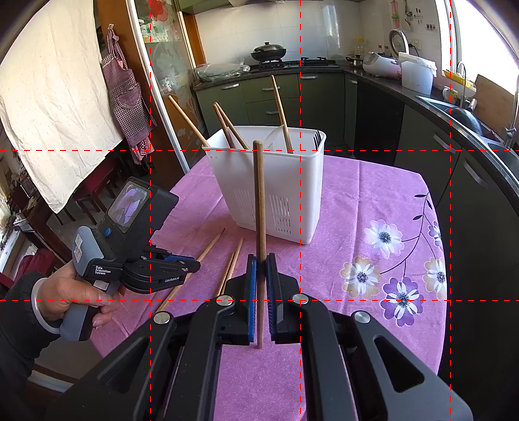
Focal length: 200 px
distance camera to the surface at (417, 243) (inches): 9.7
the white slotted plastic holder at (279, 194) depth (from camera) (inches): 9.2
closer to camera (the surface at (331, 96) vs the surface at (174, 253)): surface at (174, 253)
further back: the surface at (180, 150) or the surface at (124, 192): surface at (180, 150)
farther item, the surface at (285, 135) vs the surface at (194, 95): surface at (194, 95)
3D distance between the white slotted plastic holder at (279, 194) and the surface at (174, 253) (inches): 8.4
